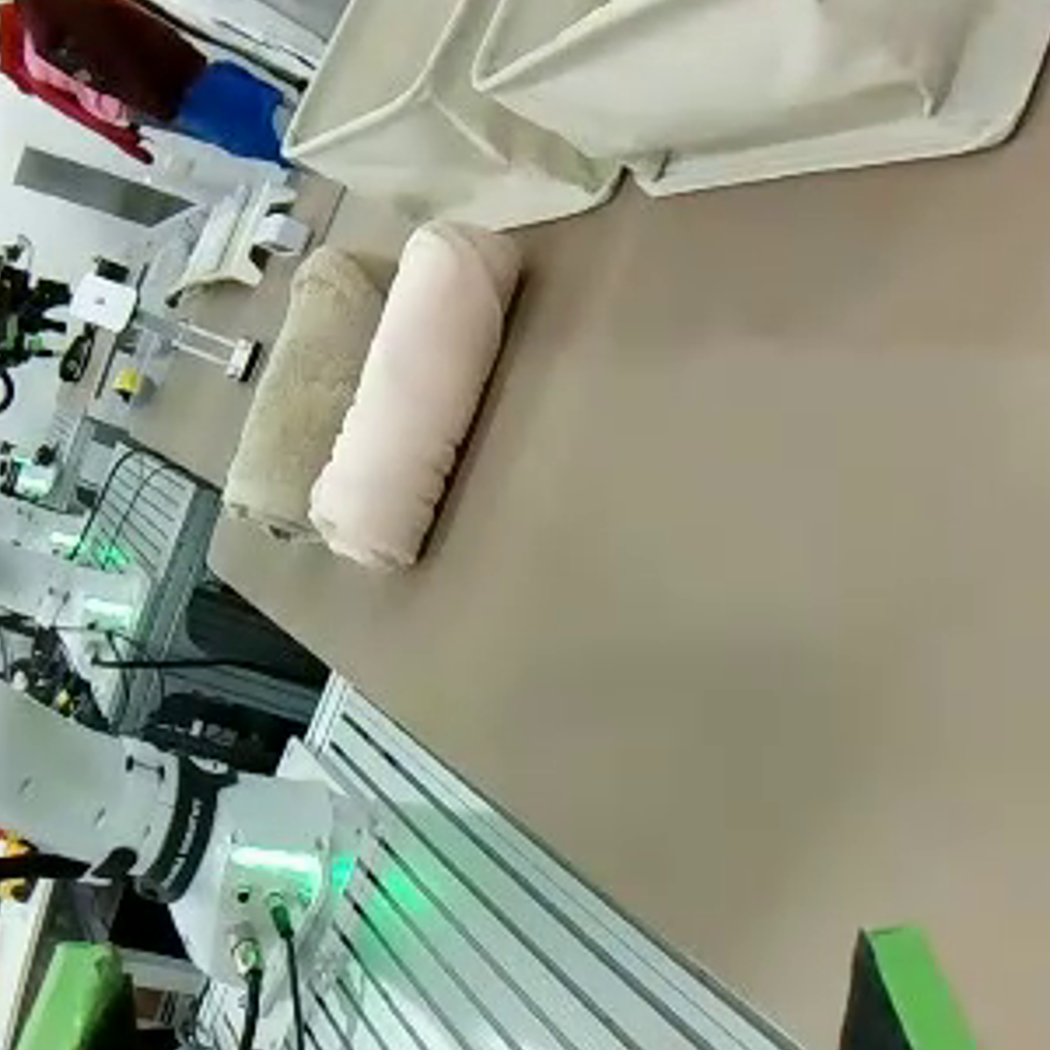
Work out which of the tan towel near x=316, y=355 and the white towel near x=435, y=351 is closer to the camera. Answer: The white towel
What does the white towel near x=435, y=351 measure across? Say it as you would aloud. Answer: Seventy millimetres
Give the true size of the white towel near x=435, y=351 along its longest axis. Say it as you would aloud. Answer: Two hundred twelve millimetres
